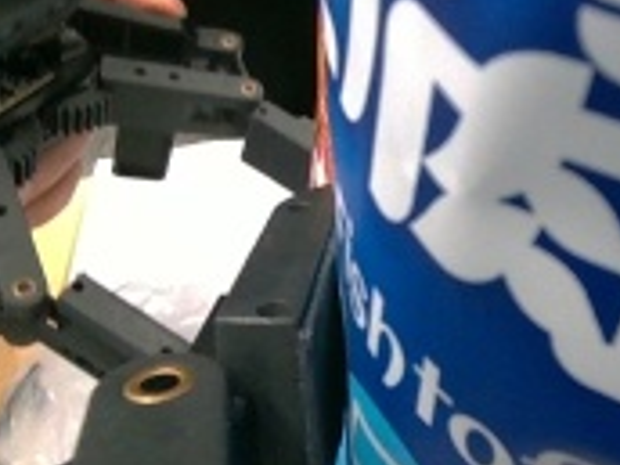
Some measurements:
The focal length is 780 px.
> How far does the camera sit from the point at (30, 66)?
approx. 22.0cm
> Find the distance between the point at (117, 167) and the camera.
approx. 26.5cm
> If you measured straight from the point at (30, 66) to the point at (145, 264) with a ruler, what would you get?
approx. 13.4cm
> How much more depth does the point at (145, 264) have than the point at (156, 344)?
approx. 15.0cm
